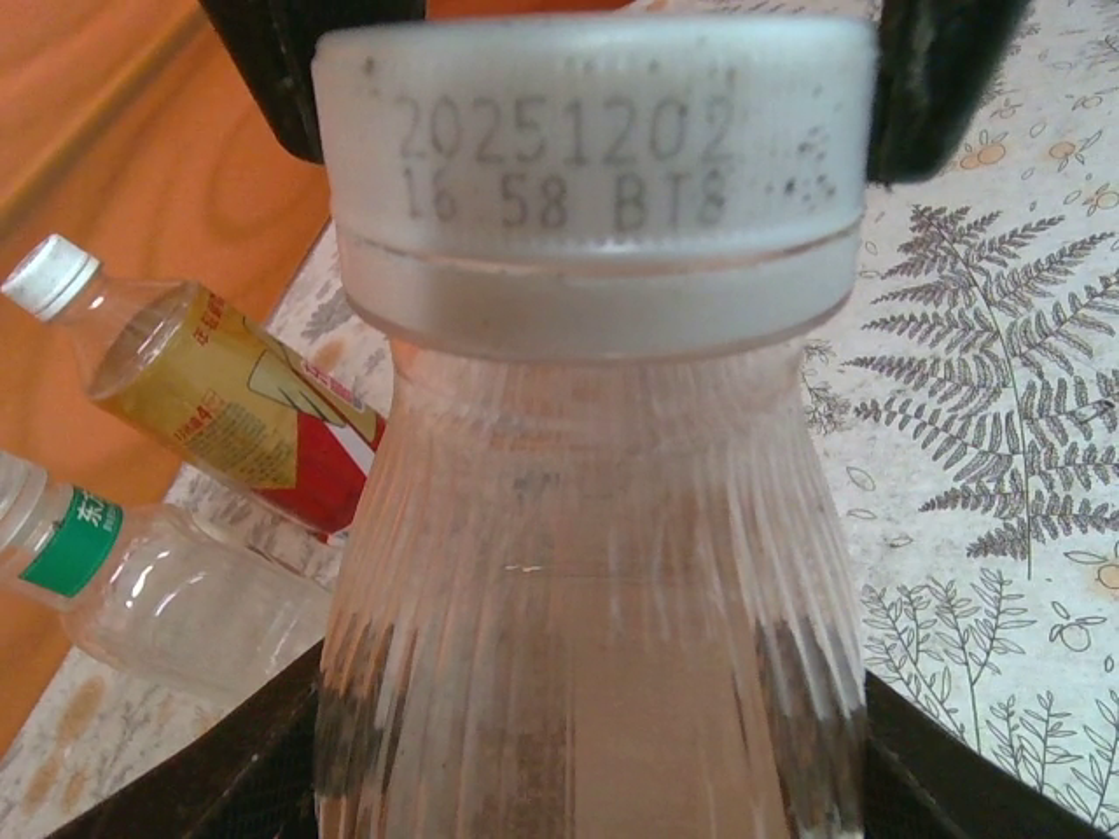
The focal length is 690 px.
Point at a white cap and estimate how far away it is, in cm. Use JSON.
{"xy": [53, 275], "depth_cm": 24.7}
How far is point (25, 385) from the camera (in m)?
0.489
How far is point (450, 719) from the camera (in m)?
0.061
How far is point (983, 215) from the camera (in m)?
0.260
